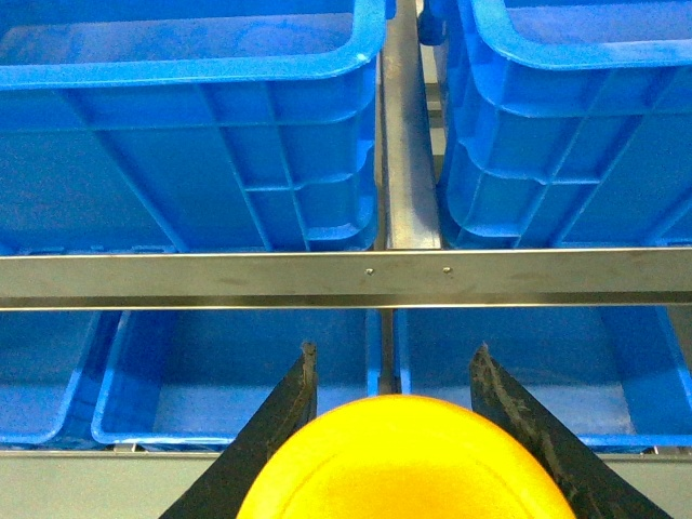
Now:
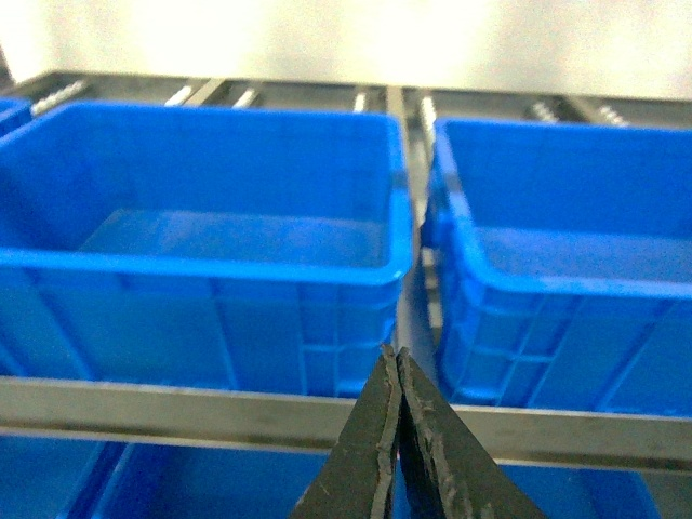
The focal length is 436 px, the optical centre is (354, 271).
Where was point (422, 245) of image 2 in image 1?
[420, 44]
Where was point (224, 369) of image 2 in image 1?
[157, 226]
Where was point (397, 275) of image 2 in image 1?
[360, 57]
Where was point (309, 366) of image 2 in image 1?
[264, 213]
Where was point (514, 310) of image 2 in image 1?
[552, 107]
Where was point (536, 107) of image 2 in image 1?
out of view
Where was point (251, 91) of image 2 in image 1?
out of view
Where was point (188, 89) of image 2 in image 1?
out of view
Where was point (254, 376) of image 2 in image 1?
[198, 232]
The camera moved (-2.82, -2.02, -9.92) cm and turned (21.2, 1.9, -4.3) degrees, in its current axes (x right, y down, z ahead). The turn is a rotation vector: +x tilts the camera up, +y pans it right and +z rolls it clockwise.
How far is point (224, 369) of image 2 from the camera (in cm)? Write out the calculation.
In image 1: (157, 226)
Lens distortion: small
With the camera's turn undone = (157, 226) rotated by (-21.2, -1.9, 4.3) degrees = (132, 375)
Shift in x = 132 − 224 = -92 px
Pixels from centre = 132 − 354 = -222 px
Depth = (focal length × move right − pixels from centre × move ahead) / shift = (436 × (-2.82) − (-222) × (-9.92)) / (-92) = (-1229.52 − 2202.24) / (-92) = -3431.76 / (-92) = 37.3 cm
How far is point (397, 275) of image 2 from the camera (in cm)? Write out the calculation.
In image 1: (360, 57)
Lens distortion: small
With the camera's turn undone = (360, 57) rotated by (-21.2, -1.9, 4.3) degrees = (354, 234)
Shift in x = 354 − 397 = -43 px
Pixels from centre = 354 − 354 = 0 px
Depth = (focal length × move right − pixels from centre × move ahead) / shift = (436 × (-2.82) − 0 × (-9.92)) / (-43) = (-1229.52 − 0) / (-43) = -1229.52 / (-43) = 28.6 cm
